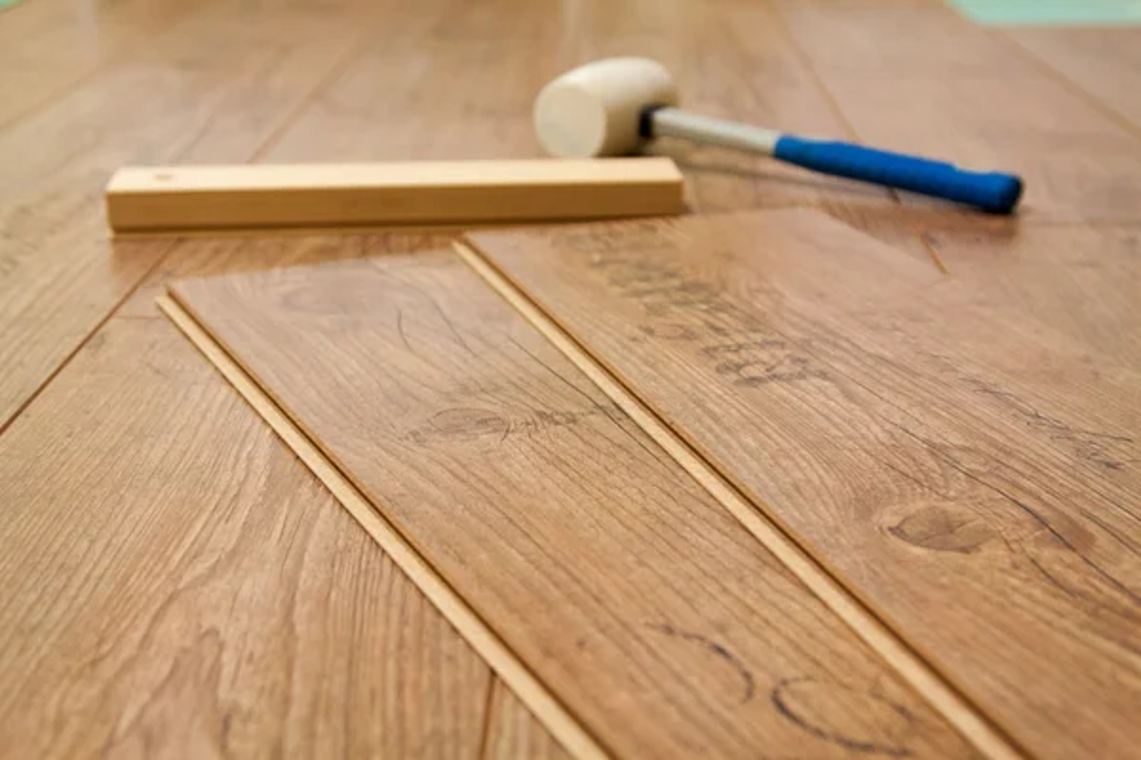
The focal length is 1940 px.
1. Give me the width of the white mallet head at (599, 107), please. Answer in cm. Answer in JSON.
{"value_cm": 6.4}
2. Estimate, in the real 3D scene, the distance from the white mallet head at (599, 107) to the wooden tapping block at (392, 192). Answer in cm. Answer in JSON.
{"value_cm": 17.3}
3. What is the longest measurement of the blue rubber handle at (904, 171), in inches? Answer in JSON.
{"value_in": 6.3}
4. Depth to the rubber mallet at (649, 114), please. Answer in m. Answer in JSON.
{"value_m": 1.321}
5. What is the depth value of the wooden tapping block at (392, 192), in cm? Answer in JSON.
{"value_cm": 119.1}
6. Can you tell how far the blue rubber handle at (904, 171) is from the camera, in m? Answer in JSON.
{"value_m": 1.240}
